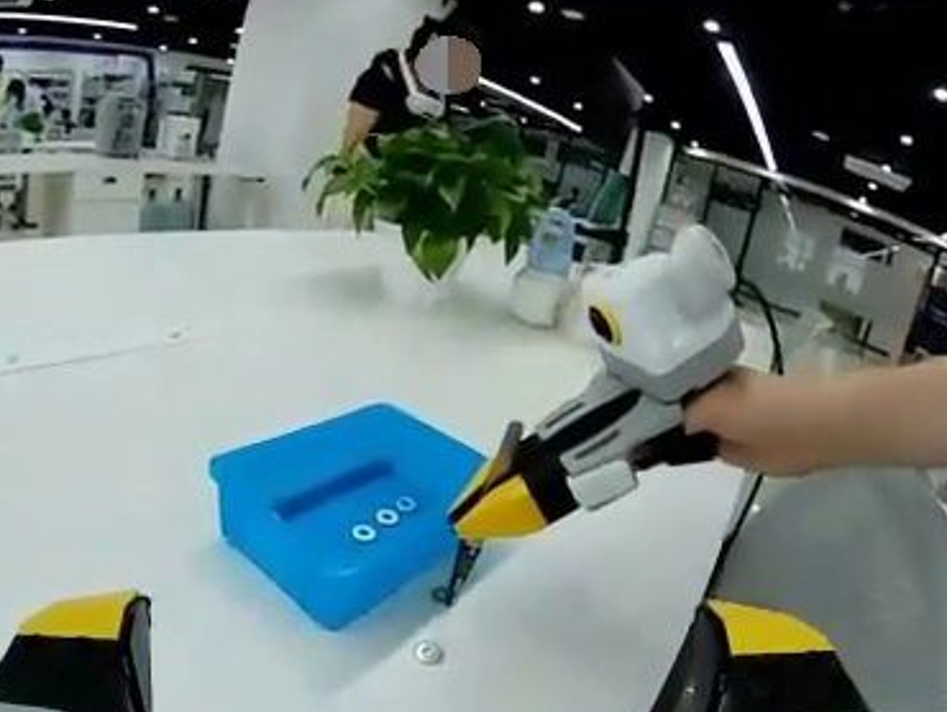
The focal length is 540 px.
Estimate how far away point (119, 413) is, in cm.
41.0
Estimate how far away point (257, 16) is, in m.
3.186
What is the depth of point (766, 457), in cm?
25.0
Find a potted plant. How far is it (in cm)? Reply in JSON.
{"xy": [459, 185], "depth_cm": 76.9}
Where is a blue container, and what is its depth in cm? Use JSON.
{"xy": [334, 505], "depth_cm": 36.7}
